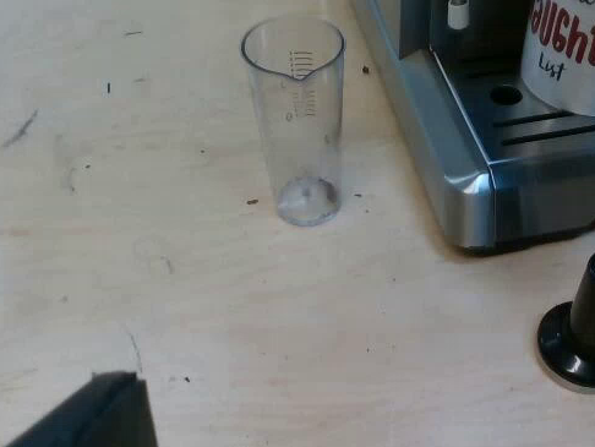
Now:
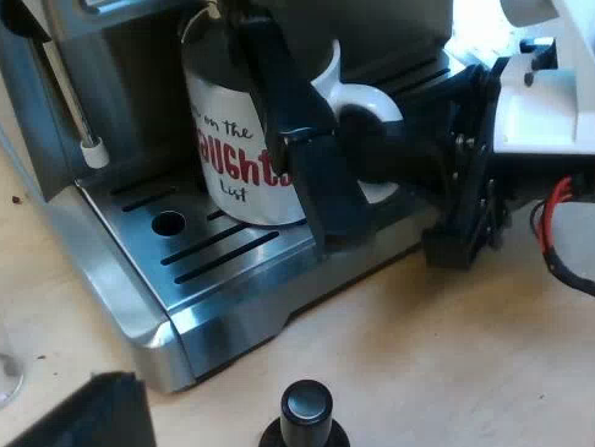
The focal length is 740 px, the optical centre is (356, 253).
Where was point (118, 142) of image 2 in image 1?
[480, 11]
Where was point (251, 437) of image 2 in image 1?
[532, 316]
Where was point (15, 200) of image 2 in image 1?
[364, 69]
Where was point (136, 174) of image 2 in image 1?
[486, 49]
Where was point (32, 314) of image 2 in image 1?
[358, 160]
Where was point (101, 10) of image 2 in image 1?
out of view
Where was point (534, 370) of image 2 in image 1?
out of view
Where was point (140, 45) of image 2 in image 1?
out of view
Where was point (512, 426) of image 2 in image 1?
out of view
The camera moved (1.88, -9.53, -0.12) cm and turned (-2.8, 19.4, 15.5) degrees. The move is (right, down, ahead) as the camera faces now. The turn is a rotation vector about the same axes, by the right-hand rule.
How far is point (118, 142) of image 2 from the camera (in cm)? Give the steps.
Same point in image 1: (480, 11)
Lens distortion: small
Without the rotation = (480, 11) rotated by (2.8, -19.4, -15.5) degrees = (153, -25)
Shift in y = -25 - 142 = -167 px
Pixels from centre = -25 - 253 = -278 px
Depth = (focal length * move down - pixels from centre * move ahead) / shift = (740 * (-9.53) - (-278) * (-0.12)) / (-167) = (-7052.2 - 33.36) / (-167) = -7085.56 / (-167) = 42.4 cm
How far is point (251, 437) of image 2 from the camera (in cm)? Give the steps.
Same point in image 1: (532, 316)
Lens distortion: small
Without the rotation = (532, 316) rotated by (2.8, -19.4, -15.5) degrees = (286, 264)
Shift in y = 264 - 437 = -173 px
Pixels from centre = 264 - 253 = 11 px
Depth = (focal length * move down - pixels from centre * move ahead) / shift = (740 * (-9.53) - 11 * (-0.12)) / (-173) = (-7052.2 - (-1.32)) / (-173) = -7050.88 / (-173) = 40.8 cm
